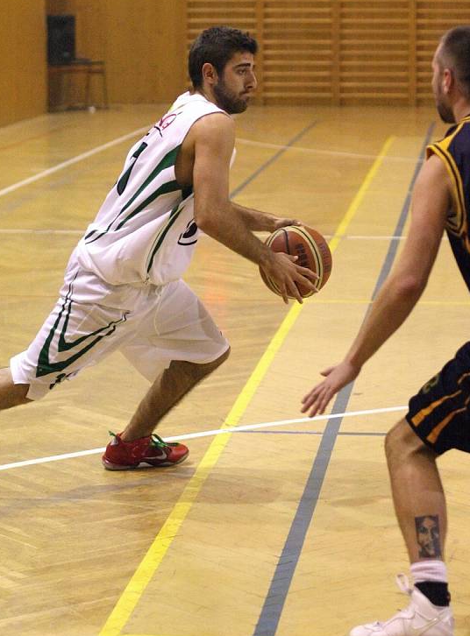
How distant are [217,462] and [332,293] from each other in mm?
4646

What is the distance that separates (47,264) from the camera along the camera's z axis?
13.1 meters

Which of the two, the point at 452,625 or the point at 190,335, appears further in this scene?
the point at 190,335

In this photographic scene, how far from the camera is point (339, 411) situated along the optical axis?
26.4 ft

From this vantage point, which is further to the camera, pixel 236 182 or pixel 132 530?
pixel 236 182

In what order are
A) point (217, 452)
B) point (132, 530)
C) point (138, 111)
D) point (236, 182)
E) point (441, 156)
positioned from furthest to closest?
point (138, 111), point (236, 182), point (217, 452), point (132, 530), point (441, 156)

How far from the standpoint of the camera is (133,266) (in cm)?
632

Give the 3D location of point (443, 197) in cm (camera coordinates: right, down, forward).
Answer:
(48, -28, 429)

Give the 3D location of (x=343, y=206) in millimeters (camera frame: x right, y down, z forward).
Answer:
(993, -1026, 16990)

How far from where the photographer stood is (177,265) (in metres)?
6.54

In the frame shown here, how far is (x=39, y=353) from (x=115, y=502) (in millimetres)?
637

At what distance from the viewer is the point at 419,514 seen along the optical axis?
15.0ft

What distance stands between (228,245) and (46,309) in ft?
16.6

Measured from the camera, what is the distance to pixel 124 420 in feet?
26.0

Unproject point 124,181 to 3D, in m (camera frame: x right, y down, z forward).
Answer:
(-0.38, -0.47, 6.43)

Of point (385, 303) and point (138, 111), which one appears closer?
point (385, 303)

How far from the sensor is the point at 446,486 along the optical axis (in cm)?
666

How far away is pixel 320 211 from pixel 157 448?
9.56 metres

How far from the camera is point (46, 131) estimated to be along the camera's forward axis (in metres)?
26.2

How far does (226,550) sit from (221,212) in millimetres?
1085

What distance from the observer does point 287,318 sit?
423 inches

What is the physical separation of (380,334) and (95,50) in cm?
2798

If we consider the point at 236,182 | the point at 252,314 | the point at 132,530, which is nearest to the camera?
the point at 132,530
